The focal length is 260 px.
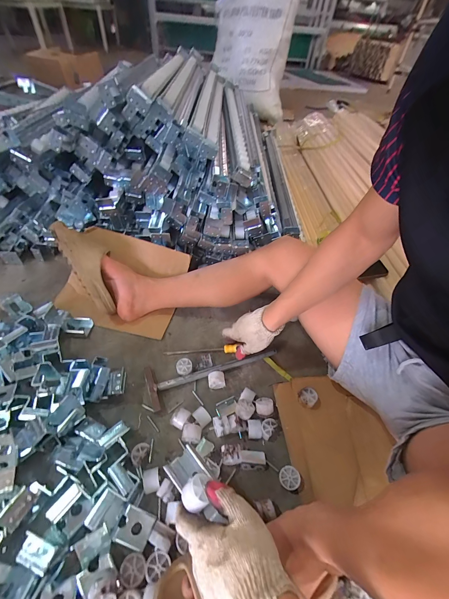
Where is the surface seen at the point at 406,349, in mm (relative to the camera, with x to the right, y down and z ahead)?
(282, 77, 409)

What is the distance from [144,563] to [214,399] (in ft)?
0.853

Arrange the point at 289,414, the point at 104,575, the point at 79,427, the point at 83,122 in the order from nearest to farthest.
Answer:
1. the point at 104,575
2. the point at 79,427
3. the point at 289,414
4. the point at 83,122

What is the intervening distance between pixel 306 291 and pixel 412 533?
338 mm

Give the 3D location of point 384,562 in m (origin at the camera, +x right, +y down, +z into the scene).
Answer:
(0.131, 0.215, 0.217)

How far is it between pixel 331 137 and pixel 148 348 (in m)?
1.477

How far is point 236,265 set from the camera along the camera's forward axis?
2.027ft

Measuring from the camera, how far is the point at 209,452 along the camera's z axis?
0.488m

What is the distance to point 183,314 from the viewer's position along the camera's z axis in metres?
0.700

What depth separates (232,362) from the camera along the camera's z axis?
59.5 centimetres

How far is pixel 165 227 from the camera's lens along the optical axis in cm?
74.9

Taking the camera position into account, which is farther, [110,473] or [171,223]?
[171,223]

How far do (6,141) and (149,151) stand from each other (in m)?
0.349

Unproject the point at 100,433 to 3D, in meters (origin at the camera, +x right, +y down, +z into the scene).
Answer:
(-0.215, 0.234, 0.461)

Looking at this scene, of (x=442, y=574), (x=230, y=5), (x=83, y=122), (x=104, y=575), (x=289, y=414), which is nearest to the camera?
(x=442, y=574)

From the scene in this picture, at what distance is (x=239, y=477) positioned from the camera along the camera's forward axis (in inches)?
18.40

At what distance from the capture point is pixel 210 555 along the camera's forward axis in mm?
270

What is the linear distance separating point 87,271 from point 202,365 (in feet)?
1.118

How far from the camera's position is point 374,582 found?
22.3 centimetres

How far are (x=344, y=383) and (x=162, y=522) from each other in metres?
0.390

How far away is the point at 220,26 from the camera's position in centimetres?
145.8

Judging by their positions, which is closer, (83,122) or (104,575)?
(104,575)

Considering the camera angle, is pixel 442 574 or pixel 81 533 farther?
pixel 81 533
